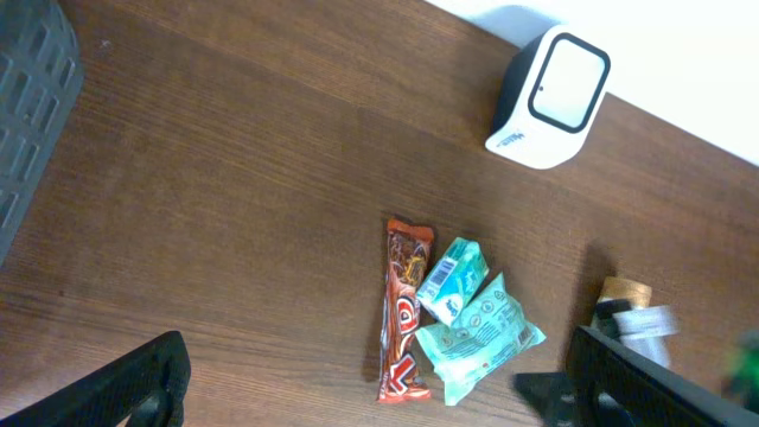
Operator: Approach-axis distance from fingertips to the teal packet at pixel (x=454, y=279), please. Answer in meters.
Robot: 0.241 m
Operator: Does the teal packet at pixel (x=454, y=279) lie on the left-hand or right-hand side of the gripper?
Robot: Right
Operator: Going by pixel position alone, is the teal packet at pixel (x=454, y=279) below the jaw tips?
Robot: No
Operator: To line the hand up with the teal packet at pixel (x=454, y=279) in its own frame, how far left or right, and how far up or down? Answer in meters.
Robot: 0.072 m right; 0.151 m down
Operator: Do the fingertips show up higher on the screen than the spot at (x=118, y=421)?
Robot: Yes
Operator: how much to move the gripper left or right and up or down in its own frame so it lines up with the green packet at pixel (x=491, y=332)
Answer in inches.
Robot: 4.3 in right; 7.9 in down
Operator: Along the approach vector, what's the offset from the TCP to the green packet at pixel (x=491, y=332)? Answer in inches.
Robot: 8.7 in
